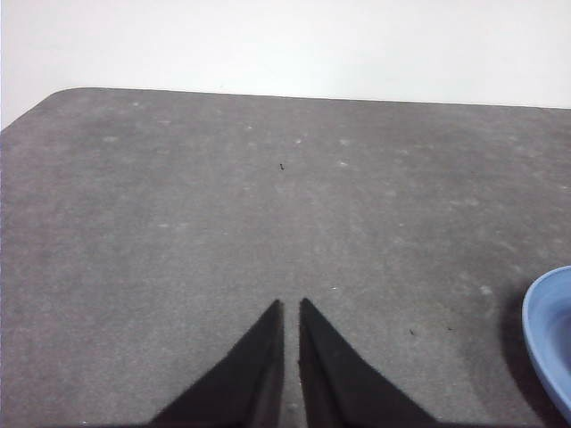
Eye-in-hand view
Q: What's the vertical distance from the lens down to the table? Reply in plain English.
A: It's 21.1 cm up.
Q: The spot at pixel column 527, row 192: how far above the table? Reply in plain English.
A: It's 0.0 cm up.
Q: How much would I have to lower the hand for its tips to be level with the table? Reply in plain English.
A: The drop is 12.0 cm.
